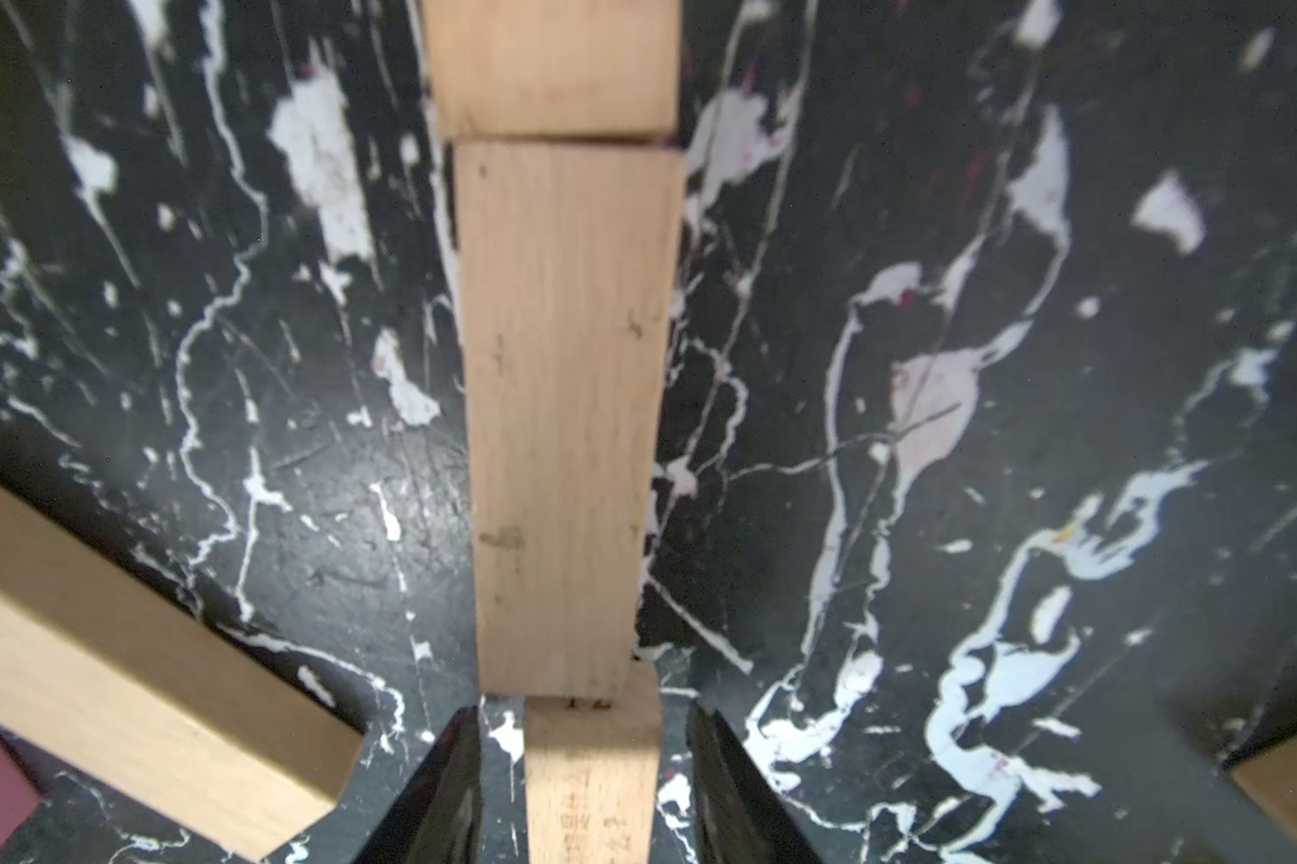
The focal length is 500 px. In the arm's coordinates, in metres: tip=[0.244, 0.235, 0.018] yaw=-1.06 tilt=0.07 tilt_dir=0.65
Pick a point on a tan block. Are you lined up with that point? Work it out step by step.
Tan block: at (588, 806)
Spot straight below the gripper: (593, 731)
Offset right in the picture ≈ -0.002 m
Offset up in the picture ≈ -0.005 m
Picture right, in the arm's axes = (cos(yaw), sin(yaw)) = (cos(-1.06), sin(-1.06)) = (0.489, -0.872)
Picture up, in the arm's axes = (-sin(yaw), cos(yaw)) = (0.872, 0.489)
Move = offset right × picture right + offset up × picture up = -0.002 × (0.489, -0.872) + (-0.005) × (0.872, 0.489) = (-0.005, -0.001) m
Target = tip + move = (0.244, 0.235) + (-0.005, -0.001) = (0.239, 0.234) m
Length of the move = √((-0.005)² + (-0.001)²) = 0.005 m
Lined up (within 0.02 m)? 0.005 < 0.02, so yes
